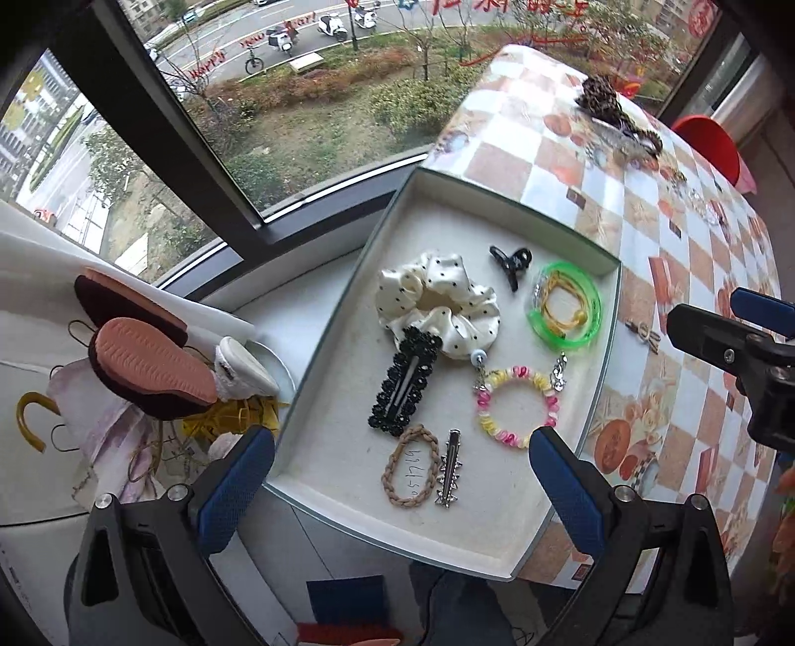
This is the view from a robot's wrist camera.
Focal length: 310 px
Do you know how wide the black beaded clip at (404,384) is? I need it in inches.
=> My estimate is 1.1 inches.
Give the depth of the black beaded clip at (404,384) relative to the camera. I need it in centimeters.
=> 21.9 centimeters or so.
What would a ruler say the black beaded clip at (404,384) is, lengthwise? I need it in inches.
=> Somewhere around 3.2 inches.
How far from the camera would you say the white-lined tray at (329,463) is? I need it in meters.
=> Somewhere near 0.228 meters.
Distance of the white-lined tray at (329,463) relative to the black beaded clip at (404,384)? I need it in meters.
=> Around 0.090 meters.
